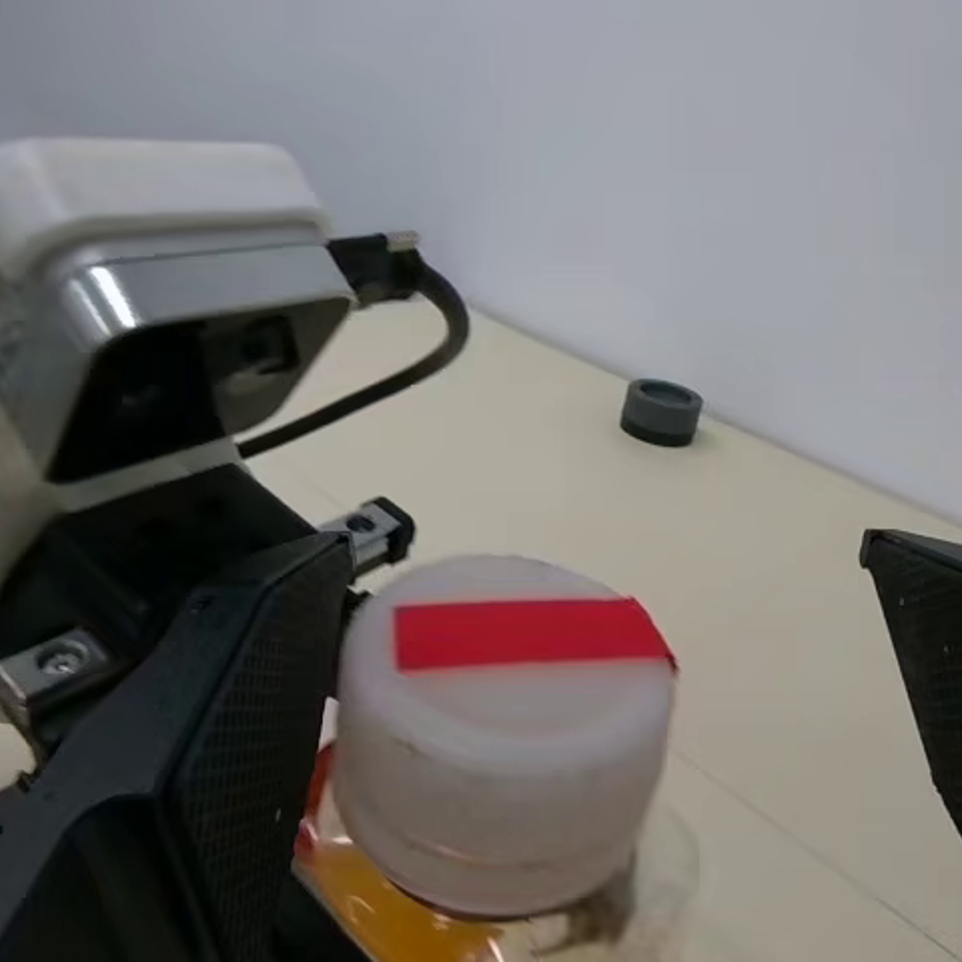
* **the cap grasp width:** 40 mm
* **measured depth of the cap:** 87 mm
